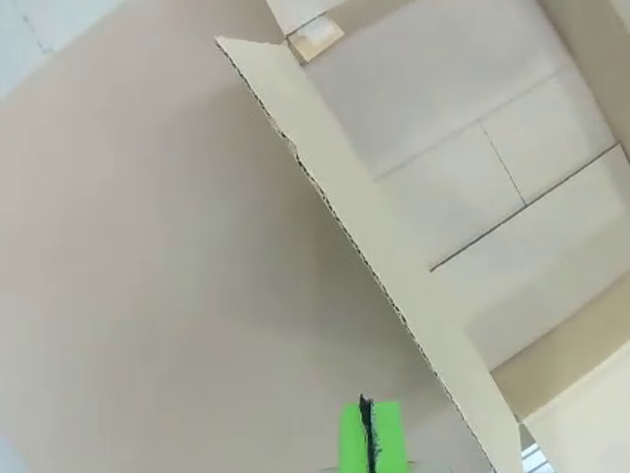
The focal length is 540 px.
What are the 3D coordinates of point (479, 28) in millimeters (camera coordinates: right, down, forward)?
(153, -197, 466)

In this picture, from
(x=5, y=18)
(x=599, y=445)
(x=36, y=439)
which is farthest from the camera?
(x=36, y=439)

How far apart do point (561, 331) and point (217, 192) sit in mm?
357

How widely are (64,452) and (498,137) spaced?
550mm

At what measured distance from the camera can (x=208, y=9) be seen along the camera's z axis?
45.7 centimetres

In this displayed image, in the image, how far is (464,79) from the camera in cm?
47.2

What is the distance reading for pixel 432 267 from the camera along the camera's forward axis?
0.492 meters

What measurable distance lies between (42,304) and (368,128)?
0.357m

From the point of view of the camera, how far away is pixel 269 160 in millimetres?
476

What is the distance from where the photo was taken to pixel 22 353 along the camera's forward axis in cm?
49.0

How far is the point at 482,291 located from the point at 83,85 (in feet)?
1.395

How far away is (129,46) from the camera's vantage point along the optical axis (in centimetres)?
45.9

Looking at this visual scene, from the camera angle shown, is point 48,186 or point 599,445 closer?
point 599,445

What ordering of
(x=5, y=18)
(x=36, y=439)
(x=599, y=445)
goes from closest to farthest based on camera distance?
(x=599, y=445) < (x=5, y=18) < (x=36, y=439)

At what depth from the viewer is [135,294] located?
19.13 inches

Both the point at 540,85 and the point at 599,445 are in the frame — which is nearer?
the point at 599,445

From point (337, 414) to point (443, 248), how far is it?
191mm

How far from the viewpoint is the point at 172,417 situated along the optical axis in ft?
1.647

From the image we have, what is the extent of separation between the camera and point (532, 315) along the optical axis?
0.500 metres

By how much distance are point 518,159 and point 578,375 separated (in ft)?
0.679

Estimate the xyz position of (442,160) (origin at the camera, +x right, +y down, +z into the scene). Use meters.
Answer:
(0.116, -0.070, 0.480)

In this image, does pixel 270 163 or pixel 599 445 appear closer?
pixel 599 445

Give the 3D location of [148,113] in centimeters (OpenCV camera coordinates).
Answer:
(-15.1, -11.3, 46.7)
